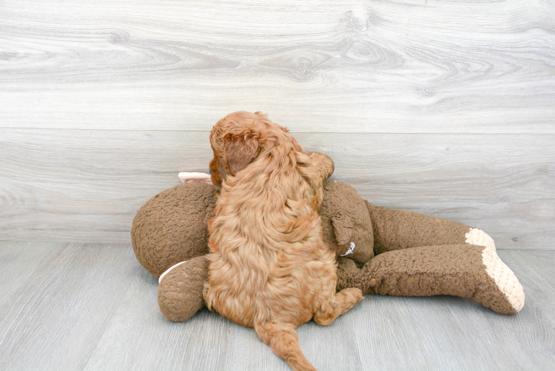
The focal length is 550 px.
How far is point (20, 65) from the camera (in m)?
0.929
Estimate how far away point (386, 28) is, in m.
0.906
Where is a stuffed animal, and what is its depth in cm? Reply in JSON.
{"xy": [346, 235], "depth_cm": 81.2}
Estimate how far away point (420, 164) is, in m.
0.966
